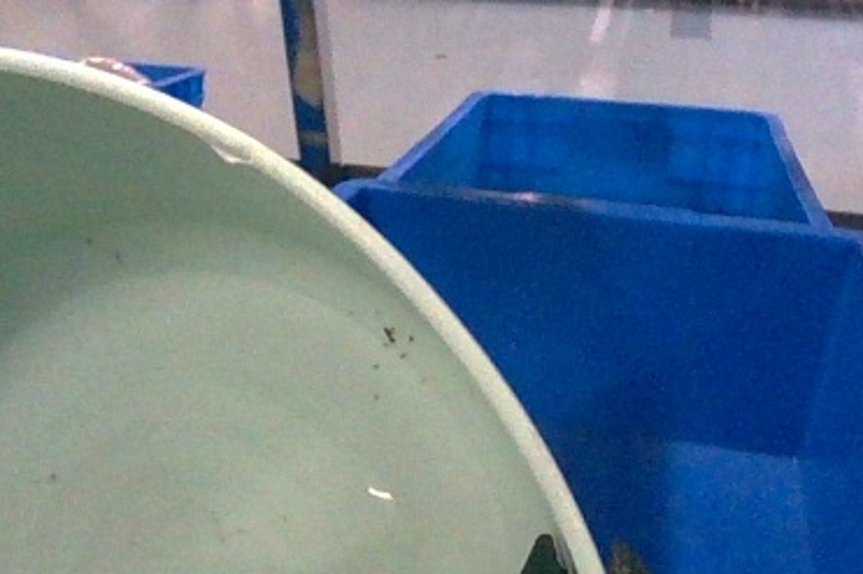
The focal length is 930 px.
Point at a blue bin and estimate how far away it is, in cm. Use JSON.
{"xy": [724, 161], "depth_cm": 100.9}
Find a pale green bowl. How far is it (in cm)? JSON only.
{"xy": [145, 503], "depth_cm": 11.8}
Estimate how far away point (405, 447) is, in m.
0.106
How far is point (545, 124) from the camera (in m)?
1.021
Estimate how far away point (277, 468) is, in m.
0.114
